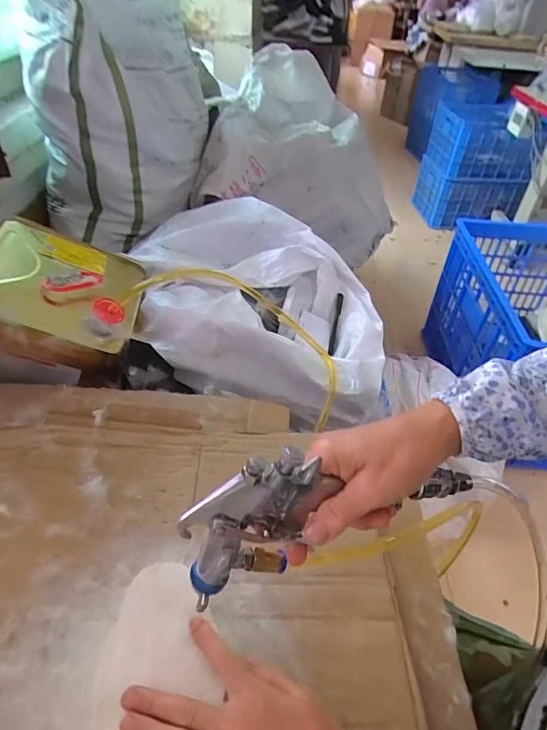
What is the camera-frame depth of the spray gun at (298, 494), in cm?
31.4
